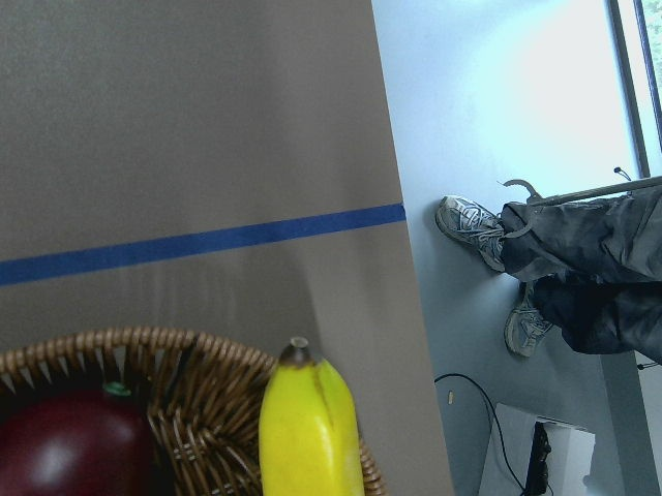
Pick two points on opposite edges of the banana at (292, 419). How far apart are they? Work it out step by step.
Actual size ≈ 3.6 cm
Edges: (258, 423), (355, 413)
Apparent size = sqrt((355 - 258)^2 + (423 - 413)^2) = 98 px
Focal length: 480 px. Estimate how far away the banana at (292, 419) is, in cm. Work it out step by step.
Distance = focal length * actual size / apparent size = 480 * 3.6 / 98 = 17.6 cm
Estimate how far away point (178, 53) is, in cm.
23.1
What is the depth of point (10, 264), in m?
0.20
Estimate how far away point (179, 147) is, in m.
0.23
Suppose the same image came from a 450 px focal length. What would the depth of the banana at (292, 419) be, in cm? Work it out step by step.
Distance = focal length * actual size / apparent size = 450 * 3.6 / 98 = 16.5 cm
